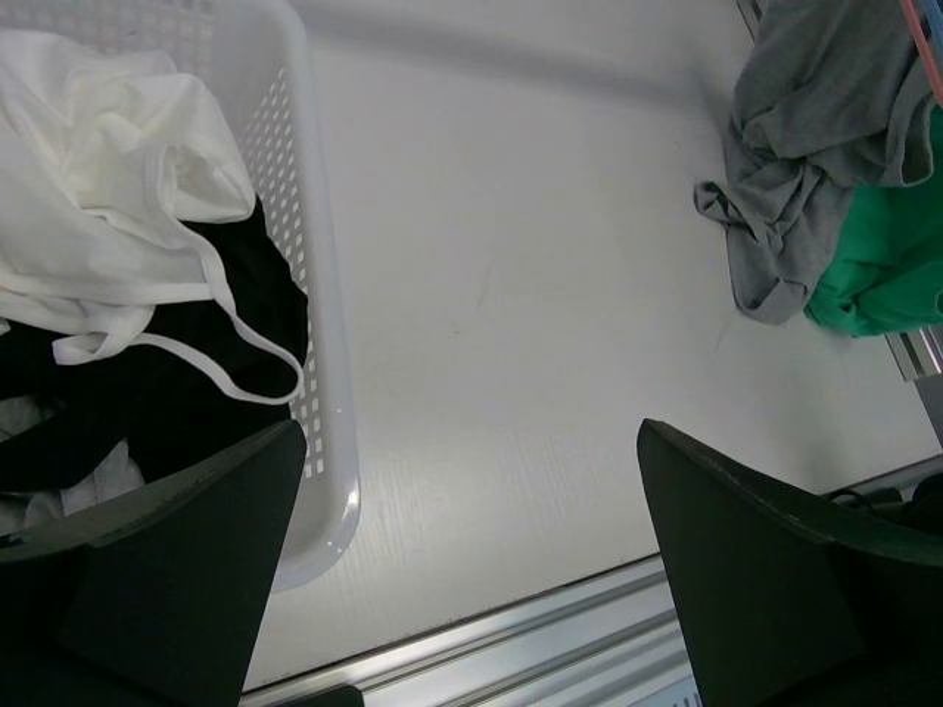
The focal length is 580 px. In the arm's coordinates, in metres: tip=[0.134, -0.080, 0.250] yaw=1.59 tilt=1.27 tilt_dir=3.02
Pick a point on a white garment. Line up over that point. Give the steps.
White garment: pixel (120, 150)
Going straight down, the gripper lands at: (342, 495)
Gap right in the picture ≈ -0.114 m
Gap up in the picture ≈ 0.132 m
Picture right, in the arm's axes = (cos(yaw), sin(yaw)) = (cos(1.59), sin(1.59)) = (-0.019, 1.000)
Picture up, in the arm's axes = (-sin(yaw), cos(yaw)) = (-1.000, -0.019)
Move = gap right × picture right + gap up × picture up = -0.114 × (-0.019, 1.000) + 0.132 × (-1.000, -0.019) = (-0.130, -0.117) m
New position = tip + move = (0.134, -0.080) + (-0.130, -0.117) = (0.004, -0.197) m
Length of the move = √((-0.130)² + (-0.117)²) = 0.175 m
Lined up before moving (within 0.02 m)? 0.175 ≥ 0.02, so no
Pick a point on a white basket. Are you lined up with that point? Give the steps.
White basket: pixel (243, 44)
Going straight down, the gripper lands at: (342, 495)
Gap right in the picture ≈ -0.080 m
Gap up in the picture ≈ 0.276 m
Picture right, in the arm's axes = (cos(yaw), sin(yaw)) = (cos(1.59), sin(1.59)) = (-0.019, 1.000)
Picture up, in the arm's axes = (-sin(yaw), cos(yaw)) = (-1.000, -0.019)
Move = gap right × picture right + gap up × picture up = -0.080 × (-0.019, 1.000) + 0.276 × (-1.000, -0.019) = (-0.274, -0.085) m
New position = tip + move = (0.134, -0.080) + (-0.274, -0.085) = (-0.140, -0.165) m
Length of the move = √((-0.274)² + (-0.085)²) = 0.287 m
Lined up (within 0.02 m)? 0.287 ≥ 0.02, so no
